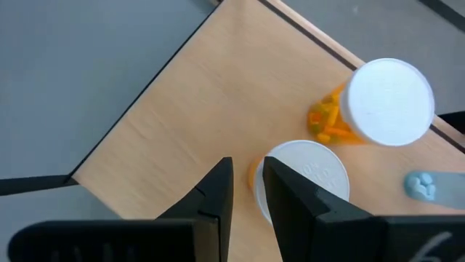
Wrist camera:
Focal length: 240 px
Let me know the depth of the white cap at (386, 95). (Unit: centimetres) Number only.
11.7
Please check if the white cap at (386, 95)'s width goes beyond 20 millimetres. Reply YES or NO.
YES.
